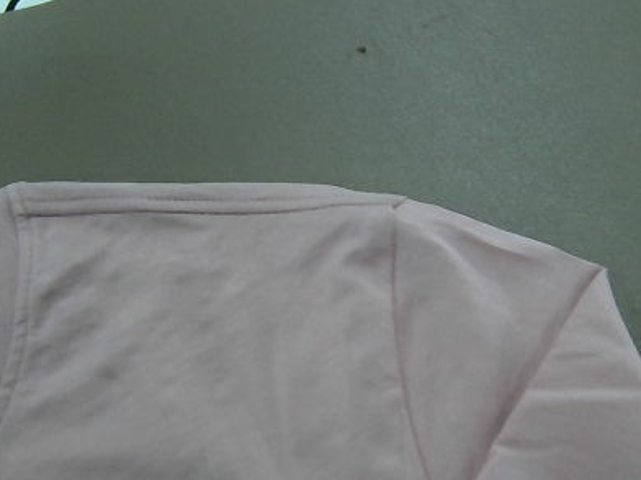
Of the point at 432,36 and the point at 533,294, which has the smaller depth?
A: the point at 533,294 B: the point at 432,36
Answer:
A
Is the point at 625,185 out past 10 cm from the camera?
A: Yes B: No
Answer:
A
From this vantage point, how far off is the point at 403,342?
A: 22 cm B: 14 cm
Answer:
A
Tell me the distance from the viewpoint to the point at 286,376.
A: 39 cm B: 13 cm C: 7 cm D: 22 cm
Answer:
D
